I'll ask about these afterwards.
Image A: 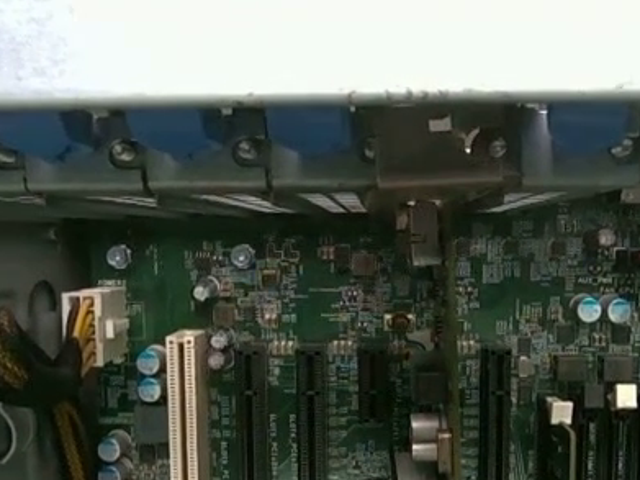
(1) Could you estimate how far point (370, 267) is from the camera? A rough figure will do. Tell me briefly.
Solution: Approximately 8 inches.
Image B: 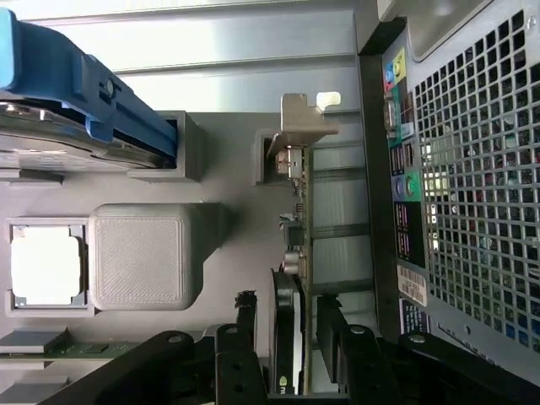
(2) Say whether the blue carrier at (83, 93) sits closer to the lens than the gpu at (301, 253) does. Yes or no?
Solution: yes
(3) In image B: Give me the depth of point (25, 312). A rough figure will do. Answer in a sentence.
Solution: I'd estimate 8 inches.
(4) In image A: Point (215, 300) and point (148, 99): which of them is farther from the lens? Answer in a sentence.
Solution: The farther one is point (215, 300).
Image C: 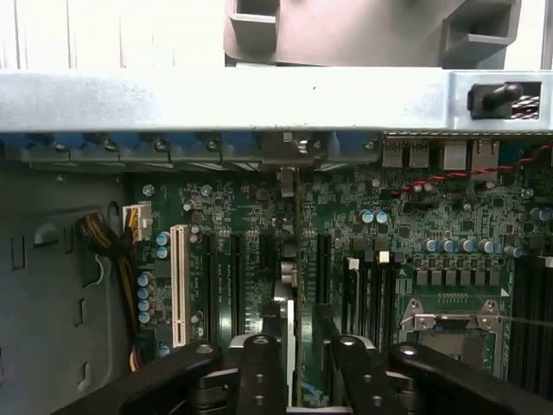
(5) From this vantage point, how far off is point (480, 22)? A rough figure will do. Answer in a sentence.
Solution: Point (480, 22) sits about 9 inches away.
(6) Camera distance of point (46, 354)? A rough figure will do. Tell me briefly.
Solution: Depth: 6 inches.
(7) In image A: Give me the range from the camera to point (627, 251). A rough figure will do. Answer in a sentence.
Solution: It's 8 inches away.
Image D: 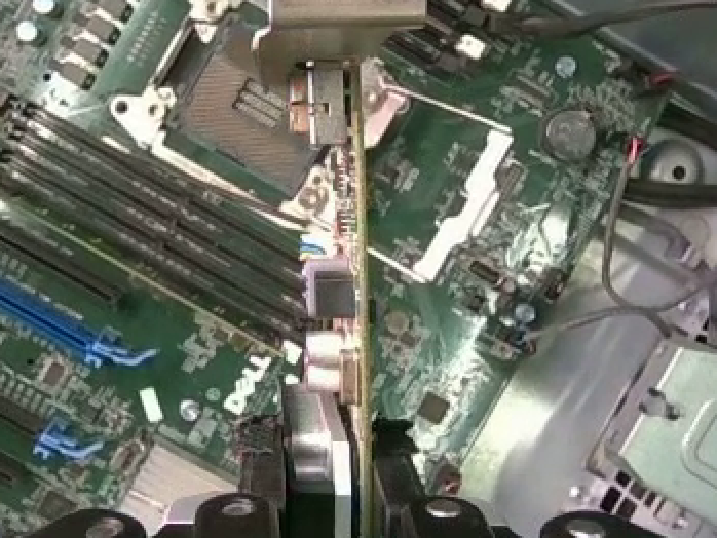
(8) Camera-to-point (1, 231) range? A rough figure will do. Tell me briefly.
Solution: Maybe 12 inches.
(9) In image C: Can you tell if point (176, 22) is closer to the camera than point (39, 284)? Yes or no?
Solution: no
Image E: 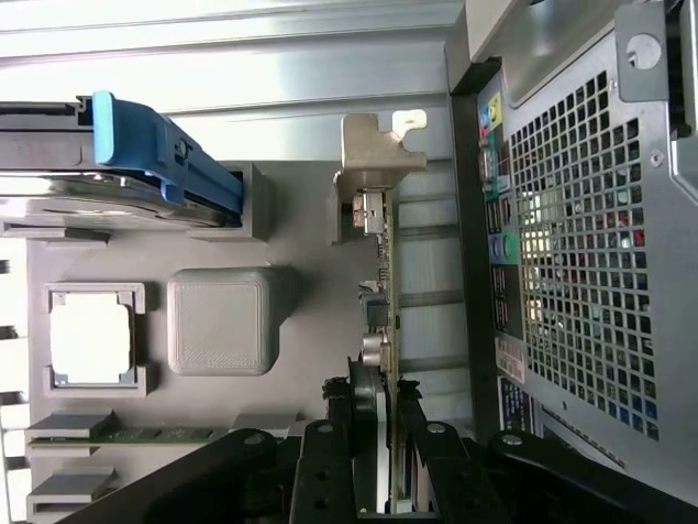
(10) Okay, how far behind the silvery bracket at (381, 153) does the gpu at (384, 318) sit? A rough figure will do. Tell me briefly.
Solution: Approximately 1 inch.
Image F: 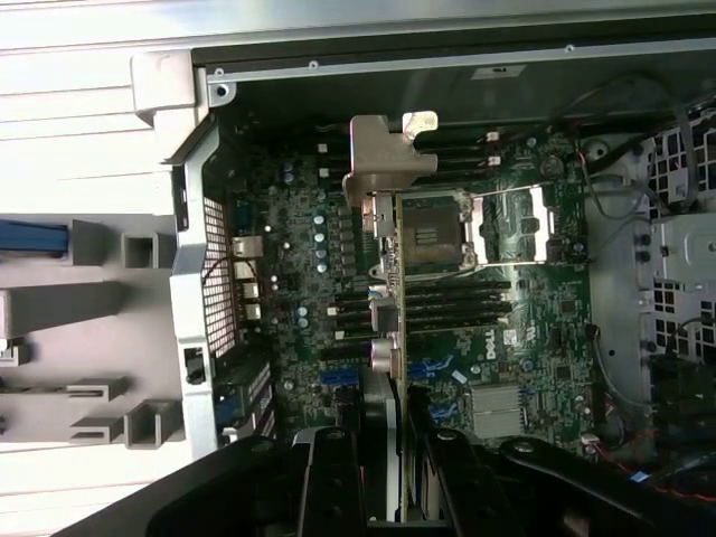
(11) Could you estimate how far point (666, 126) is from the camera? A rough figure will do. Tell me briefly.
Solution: Somewhere near 15 inches.
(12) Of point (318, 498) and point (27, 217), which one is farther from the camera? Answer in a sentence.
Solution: My answer is point (27, 217).
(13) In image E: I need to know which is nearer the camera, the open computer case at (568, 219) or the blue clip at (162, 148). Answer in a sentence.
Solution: That would be the blue clip.
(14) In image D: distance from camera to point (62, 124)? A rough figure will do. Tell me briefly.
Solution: Depth: 12 inches.
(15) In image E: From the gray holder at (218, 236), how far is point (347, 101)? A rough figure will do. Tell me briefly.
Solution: approx 4 inches
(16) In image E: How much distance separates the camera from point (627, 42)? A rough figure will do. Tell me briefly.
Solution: Roughly 4 inches.
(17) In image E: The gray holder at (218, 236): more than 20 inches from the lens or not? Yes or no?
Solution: no
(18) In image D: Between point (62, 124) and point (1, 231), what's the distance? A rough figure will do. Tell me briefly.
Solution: 2 inches
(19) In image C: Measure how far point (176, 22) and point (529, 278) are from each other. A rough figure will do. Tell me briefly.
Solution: ~13 inches
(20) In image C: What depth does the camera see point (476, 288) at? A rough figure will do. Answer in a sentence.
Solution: The camera is 10 inches from point (476, 288).
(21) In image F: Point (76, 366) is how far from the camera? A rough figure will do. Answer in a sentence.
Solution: The depth is 16 inches.
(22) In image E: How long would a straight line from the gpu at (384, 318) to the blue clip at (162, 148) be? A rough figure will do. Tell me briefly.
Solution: Somewhere around 4 inches.
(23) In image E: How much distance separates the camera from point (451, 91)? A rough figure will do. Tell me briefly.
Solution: Maybe 9 inches.
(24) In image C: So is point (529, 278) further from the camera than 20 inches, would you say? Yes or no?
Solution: no
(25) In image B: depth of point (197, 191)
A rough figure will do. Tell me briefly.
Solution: Maybe 9 inches.
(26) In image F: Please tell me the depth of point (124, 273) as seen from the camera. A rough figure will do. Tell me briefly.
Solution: Approximately 16 inches.
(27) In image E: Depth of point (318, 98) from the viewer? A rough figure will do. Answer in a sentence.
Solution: The camera is 10 inches from point (318, 98).
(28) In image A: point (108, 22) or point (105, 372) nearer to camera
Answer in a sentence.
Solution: Point (108, 22) is closer to the camera.
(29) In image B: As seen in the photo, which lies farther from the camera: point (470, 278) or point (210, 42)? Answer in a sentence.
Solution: Point (210, 42) is the farther one.
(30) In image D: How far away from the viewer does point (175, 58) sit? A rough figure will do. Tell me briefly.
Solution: Roughly 12 inches from the viewpoint.
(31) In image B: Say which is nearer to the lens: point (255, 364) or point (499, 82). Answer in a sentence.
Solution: That would be point (255, 364).
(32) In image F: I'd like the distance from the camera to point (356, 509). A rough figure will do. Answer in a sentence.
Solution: That's 3 inches.
